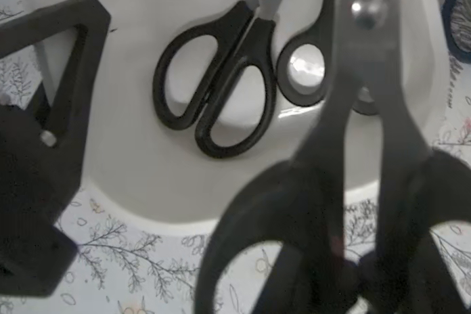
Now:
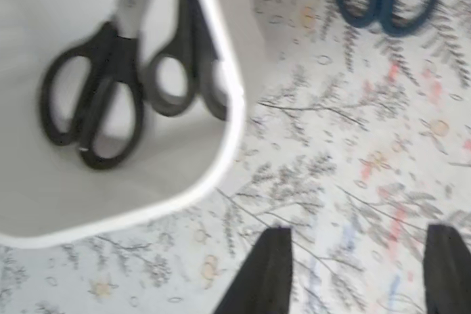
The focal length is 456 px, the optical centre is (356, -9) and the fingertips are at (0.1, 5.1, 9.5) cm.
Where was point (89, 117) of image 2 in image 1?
[212, 101]
